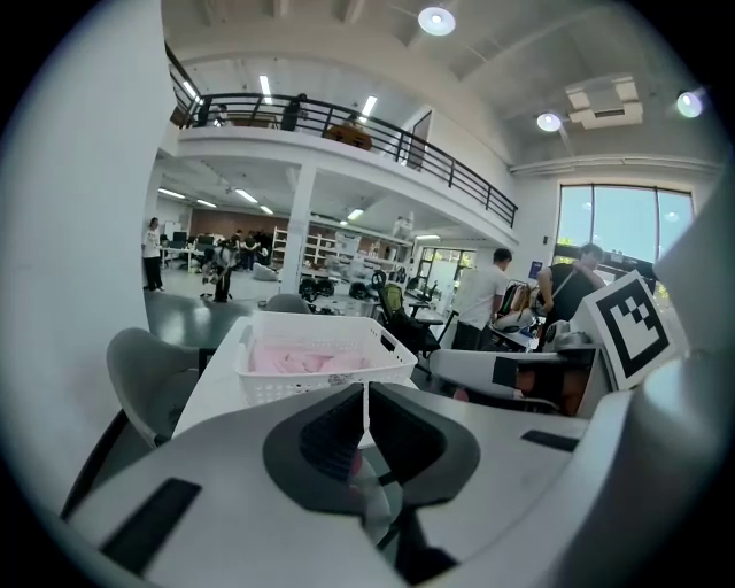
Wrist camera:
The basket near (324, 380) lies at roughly 26 cm from the camera.
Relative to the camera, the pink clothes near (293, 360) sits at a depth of 40 cm.
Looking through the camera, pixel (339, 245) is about 275 cm away.
